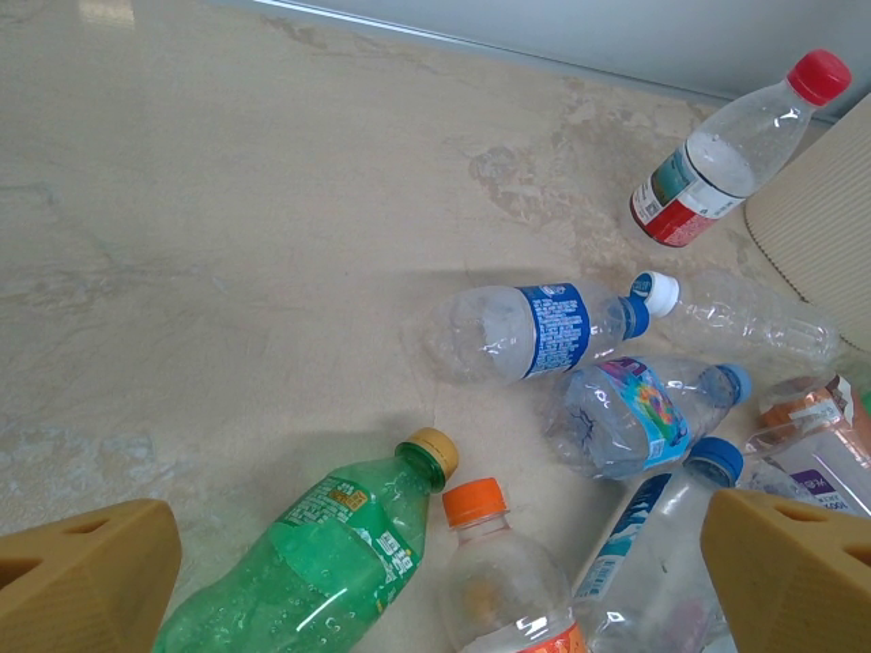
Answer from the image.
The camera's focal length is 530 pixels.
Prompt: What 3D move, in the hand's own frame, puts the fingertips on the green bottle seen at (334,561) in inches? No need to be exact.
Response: left: 2, down: 4, forward: 3

